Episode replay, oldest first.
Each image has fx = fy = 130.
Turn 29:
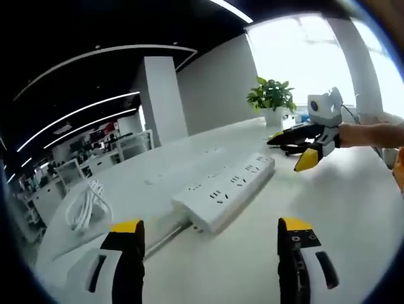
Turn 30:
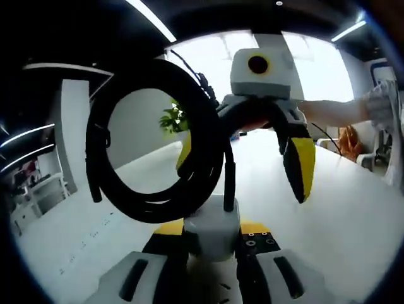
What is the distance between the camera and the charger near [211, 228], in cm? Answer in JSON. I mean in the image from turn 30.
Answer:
{"value_cm": 7.8}
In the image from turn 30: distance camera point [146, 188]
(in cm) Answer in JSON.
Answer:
{"value_cm": 35.9}
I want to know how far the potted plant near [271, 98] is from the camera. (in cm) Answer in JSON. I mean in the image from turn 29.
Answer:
{"value_cm": 75.8}
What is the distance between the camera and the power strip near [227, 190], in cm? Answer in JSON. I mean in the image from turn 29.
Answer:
{"value_cm": 18.7}
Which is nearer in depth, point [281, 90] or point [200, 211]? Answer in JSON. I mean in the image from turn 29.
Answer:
{"value": "point [200, 211]"}
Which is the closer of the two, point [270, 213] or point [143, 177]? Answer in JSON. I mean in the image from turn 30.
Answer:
{"value": "point [270, 213]"}
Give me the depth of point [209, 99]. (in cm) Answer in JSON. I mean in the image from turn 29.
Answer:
{"value_cm": 295.5}
